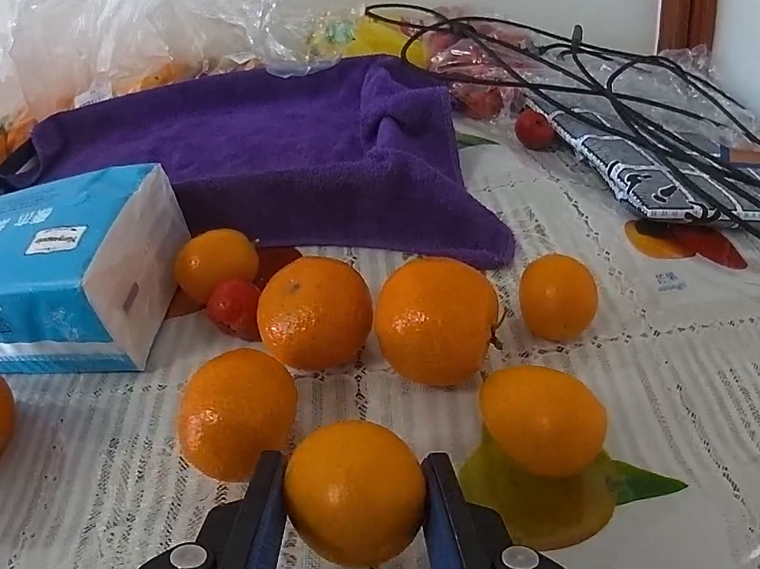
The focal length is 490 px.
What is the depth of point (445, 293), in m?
0.15
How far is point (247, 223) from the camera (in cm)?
22.8
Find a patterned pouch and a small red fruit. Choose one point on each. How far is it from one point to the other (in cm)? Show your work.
Patterned pouch: at (699, 145), depth ≈ 27.5 cm
Small red fruit: at (235, 303), depth ≈ 18.5 cm
Gap in the image plane ≈ 33.3 cm
Depth gap = 27.5 - 18.5 = 9.0 cm
Distance = sqrt(gap in the image plane^2 + depth gap^2) = sqrt(33.3^2 + 9.0^2) = 34.5 cm
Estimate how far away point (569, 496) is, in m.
0.14
